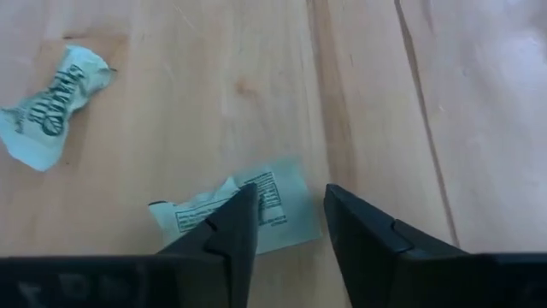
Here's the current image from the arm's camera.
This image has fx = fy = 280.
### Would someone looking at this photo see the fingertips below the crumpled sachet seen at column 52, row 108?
yes

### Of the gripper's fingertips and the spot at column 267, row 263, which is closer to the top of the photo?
the gripper's fingertips

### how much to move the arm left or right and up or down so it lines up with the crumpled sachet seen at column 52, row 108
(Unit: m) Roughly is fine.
0.10 m to the left, 0.03 m up

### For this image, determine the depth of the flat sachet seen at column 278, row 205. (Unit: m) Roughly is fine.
0.11 m

